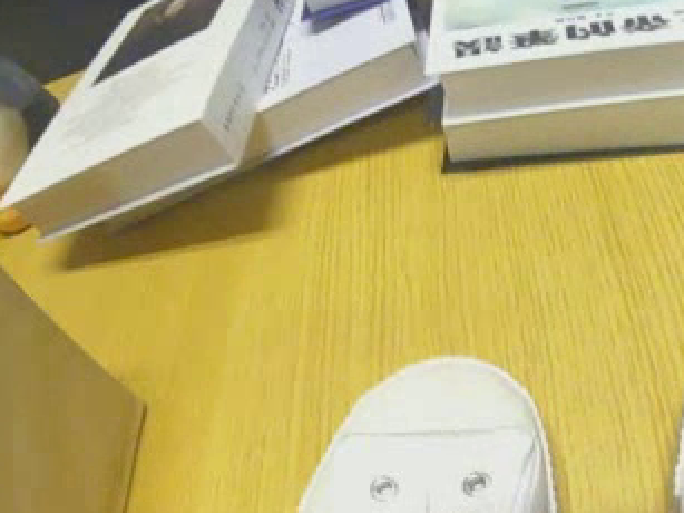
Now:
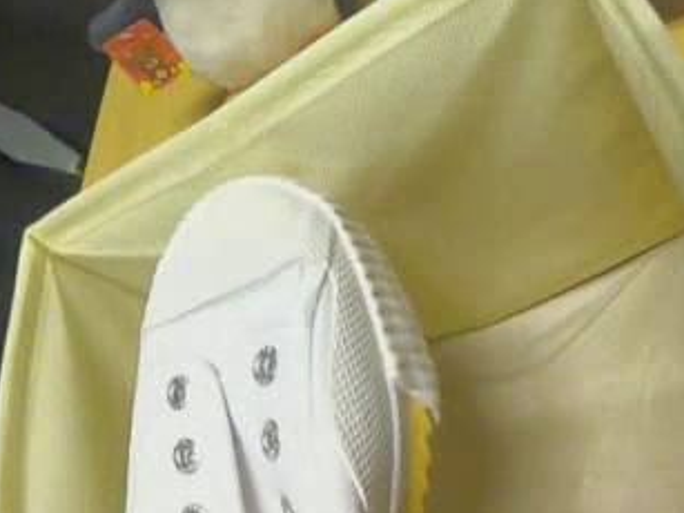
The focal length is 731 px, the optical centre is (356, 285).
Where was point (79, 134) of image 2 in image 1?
out of view
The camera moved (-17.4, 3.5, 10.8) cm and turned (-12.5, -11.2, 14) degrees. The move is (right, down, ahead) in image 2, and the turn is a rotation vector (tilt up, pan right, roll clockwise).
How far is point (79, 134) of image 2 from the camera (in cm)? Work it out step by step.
In image 1: out of view, so can't triangulate
Depth ~ 100.5 cm
